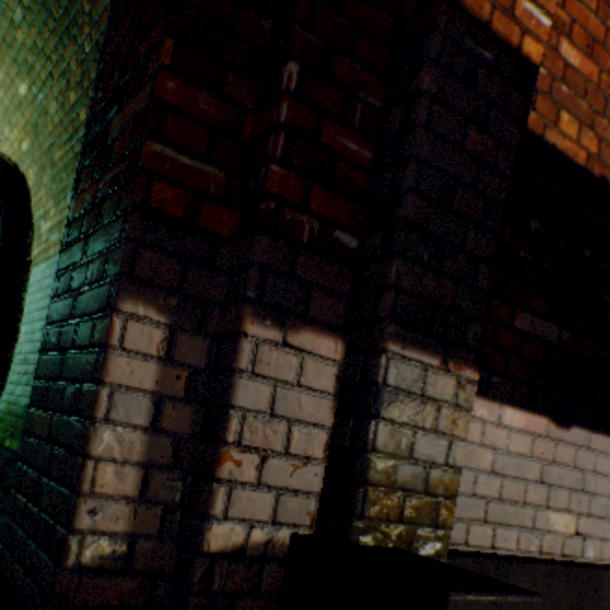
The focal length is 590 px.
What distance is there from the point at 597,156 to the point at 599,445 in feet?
4.01

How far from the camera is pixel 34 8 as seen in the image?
4.69 meters

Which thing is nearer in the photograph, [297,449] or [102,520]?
[102,520]

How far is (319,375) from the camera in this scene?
1.66 metres

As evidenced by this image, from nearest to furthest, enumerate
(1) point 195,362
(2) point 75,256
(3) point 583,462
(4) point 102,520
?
(4) point 102,520 < (1) point 195,362 < (2) point 75,256 < (3) point 583,462

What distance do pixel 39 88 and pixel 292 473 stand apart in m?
4.79

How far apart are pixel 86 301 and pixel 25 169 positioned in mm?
4928

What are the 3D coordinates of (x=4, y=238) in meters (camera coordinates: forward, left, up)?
(5.46, 2.92, 0.63)

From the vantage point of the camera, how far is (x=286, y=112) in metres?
1.66

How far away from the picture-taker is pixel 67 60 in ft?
15.0

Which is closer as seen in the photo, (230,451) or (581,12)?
(230,451)

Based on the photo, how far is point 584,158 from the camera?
2798 millimetres

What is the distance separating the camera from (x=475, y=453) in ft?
7.34

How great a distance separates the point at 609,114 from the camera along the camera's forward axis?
9.63ft

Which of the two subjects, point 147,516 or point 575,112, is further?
point 575,112

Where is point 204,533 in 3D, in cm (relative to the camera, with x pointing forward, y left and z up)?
(138, 25, -57)

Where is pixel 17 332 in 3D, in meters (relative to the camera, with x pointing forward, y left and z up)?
(5.27, 2.74, -0.27)

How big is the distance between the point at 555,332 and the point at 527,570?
0.94 metres

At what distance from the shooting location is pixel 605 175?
290 cm

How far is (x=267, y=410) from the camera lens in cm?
154

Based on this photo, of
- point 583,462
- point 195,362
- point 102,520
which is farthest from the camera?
point 583,462

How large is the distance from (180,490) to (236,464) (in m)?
0.20

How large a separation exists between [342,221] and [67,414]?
94 centimetres
